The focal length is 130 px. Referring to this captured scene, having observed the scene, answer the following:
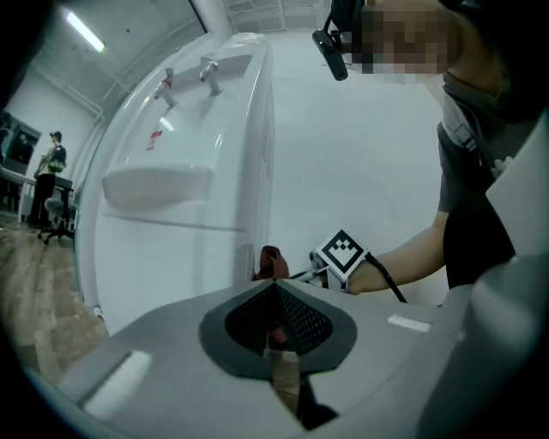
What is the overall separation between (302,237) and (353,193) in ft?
0.725

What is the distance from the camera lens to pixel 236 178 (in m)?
0.117

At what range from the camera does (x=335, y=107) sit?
16.73 inches

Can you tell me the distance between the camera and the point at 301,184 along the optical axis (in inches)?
15.66

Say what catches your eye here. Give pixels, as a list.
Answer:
- person [53, 163]
- cloth [270, 261]

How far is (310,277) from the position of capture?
202 millimetres

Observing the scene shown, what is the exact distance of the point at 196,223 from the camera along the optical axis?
0.111 meters

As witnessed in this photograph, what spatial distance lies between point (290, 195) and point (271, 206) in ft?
0.225

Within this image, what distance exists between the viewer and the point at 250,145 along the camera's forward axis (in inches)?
5.24

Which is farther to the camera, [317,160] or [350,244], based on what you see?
[317,160]

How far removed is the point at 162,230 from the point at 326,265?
22.6cm

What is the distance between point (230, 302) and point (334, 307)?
0.063 m

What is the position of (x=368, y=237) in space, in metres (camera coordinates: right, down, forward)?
(0.293, 0.061, 0.350)

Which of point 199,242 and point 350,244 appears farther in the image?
point 350,244

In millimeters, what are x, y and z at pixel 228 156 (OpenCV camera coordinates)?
(-47, -63, 121)

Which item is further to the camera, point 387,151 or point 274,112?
point 274,112

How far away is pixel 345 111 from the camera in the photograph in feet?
1.368

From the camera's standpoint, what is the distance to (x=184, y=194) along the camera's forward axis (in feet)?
0.379
